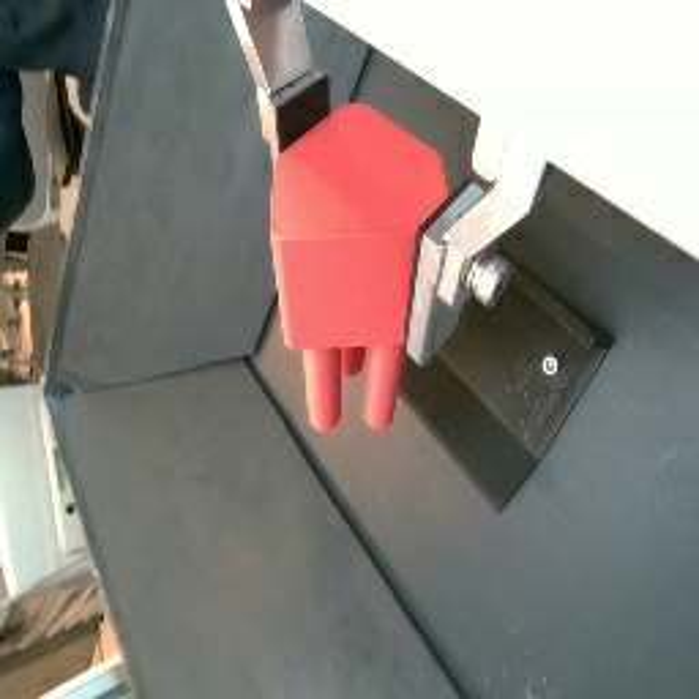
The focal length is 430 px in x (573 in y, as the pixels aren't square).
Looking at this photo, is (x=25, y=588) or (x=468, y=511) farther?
(x=25, y=588)

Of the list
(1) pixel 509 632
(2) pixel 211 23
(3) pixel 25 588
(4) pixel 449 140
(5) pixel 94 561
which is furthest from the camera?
(3) pixel 25 588

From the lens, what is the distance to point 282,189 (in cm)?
12.3

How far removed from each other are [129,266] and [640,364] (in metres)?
0.459

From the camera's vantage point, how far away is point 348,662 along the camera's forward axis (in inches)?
13.46

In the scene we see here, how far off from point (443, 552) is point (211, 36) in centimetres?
39.0

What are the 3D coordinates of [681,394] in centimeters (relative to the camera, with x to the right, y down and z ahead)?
(19.8, 2.0, 24.6)

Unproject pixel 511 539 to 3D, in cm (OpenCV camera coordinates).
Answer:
(12.4, 10.3, 30.7)

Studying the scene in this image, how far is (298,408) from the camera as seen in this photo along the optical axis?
1.456 ft

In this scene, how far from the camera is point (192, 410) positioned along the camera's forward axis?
1.542 ft

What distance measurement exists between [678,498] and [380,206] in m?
0.247

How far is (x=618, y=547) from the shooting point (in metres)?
0.266

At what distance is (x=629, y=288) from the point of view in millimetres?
262

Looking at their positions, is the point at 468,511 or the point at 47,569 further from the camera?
the point at 47,569

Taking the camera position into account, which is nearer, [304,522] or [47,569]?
[304,522]

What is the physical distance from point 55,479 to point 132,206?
620 mm

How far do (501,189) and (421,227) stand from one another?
0.021 m

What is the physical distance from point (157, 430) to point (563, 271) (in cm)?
40.8

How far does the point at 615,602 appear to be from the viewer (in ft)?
0.876

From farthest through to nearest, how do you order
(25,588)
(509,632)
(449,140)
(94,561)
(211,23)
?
(25,588) → (94,561) → (211,23) → (449,140) → (509,632)

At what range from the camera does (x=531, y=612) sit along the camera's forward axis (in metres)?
0.299

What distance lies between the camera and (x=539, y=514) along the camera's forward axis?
29.6 cm

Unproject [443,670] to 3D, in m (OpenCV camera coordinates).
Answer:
(0.081, 0.192, 0.336)
